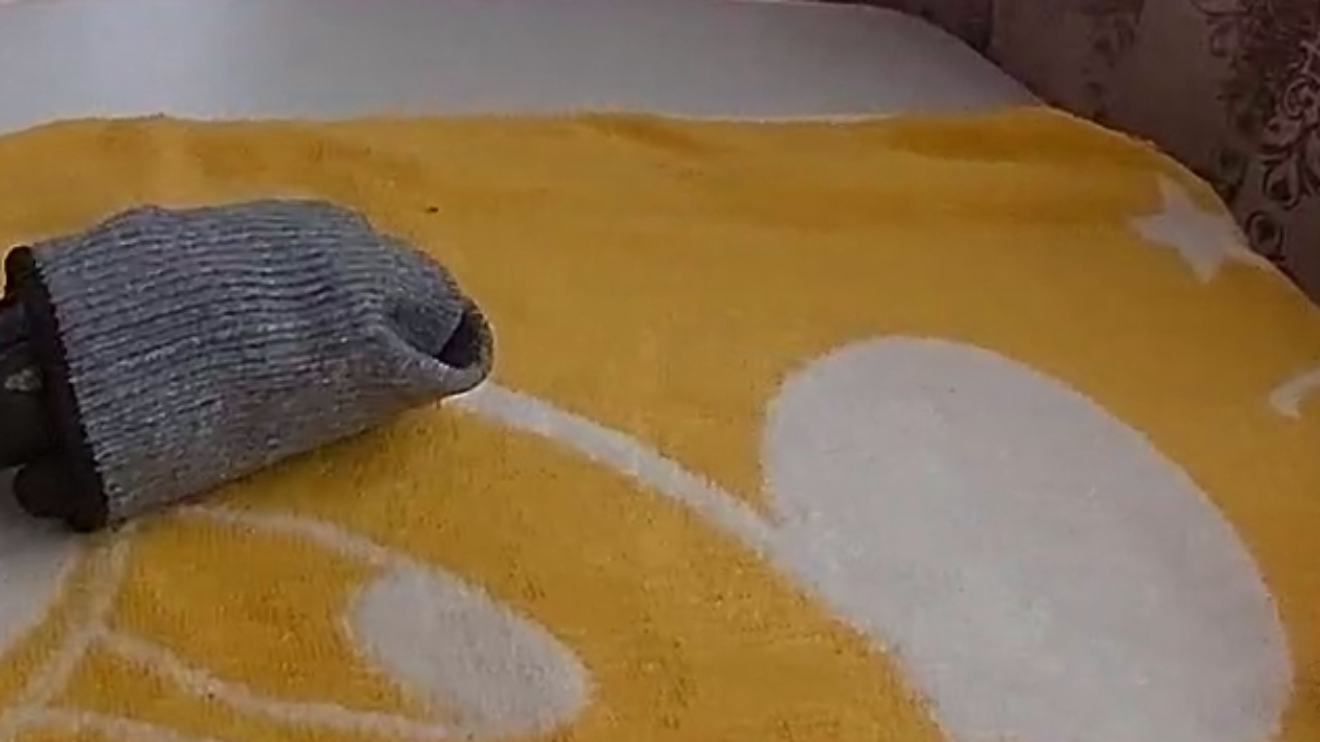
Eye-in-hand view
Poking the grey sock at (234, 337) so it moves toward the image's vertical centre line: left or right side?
Left.
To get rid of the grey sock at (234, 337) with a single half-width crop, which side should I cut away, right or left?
Left.
